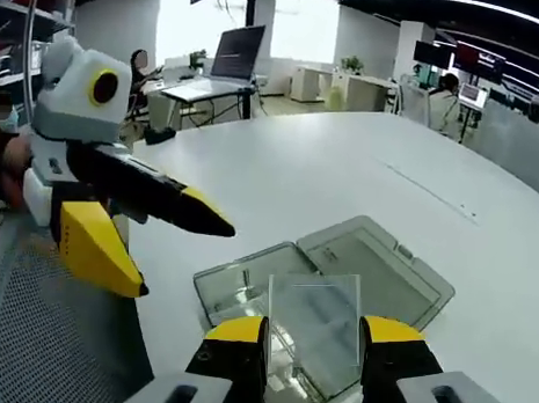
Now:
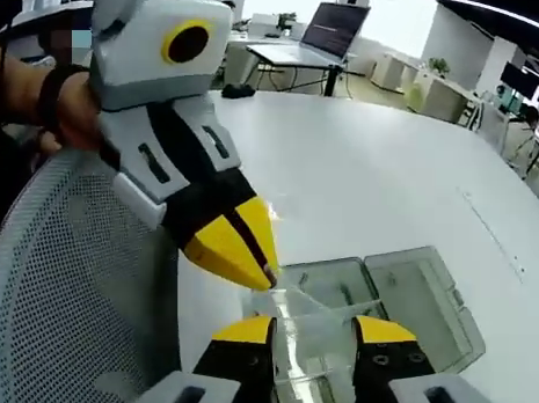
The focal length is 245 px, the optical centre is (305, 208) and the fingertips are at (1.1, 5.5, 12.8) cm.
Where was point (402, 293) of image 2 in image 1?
[345, 263]
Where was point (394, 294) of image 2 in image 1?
[336, 266]
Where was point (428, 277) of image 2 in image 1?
[368, 243]
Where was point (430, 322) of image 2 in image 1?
[386, 282]
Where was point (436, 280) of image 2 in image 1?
[378, 244]
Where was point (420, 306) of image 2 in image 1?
[367, 270]
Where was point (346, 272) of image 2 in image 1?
[282, 259]
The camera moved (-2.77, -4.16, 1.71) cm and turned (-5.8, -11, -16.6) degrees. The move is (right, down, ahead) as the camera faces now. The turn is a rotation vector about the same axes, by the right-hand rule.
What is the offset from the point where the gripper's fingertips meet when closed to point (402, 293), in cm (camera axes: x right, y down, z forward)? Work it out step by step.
Same point in image 1: (345, 263)
Lens distortion: too large to triangulate
Estimated depth ≈ 24.7 cm
Right of the camera ≈ 10.9 cm
Down from the camera ≈ 9.5 cm
Offset = (right, down, depth) - fingertips = (10.9, 9.5, 24.7) - (1.1, 5.5, 12.8) = (9.8, 4.0, 11.9) cm
If I closed now, would that point be between the fingertips? no
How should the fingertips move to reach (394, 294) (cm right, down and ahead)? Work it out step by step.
Same point in image 1: (336, 266)
Lens distortion: too large to triangulate
Estimated depth ≈ 24.4 cm
Right of the camera ≈ 9.8 cm
Down from the camera ≈ 9.4 cm
Offset = (right, down, depth) - fingertips = (9.8, 9.4, 24.4) - (1.1, 5.5, 12.8) = (8.7, 3.9, 11.6) cm
If I closed now, would that point be between the fingertips? no
